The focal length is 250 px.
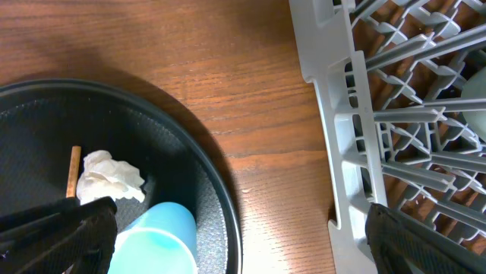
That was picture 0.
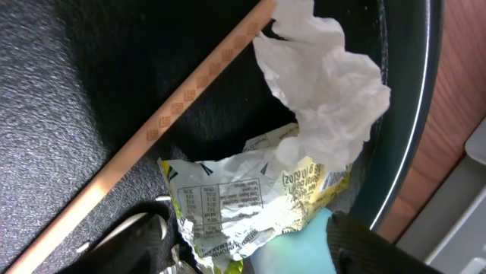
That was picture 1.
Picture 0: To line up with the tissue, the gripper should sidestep left.
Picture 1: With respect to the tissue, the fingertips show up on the left side of the frame.
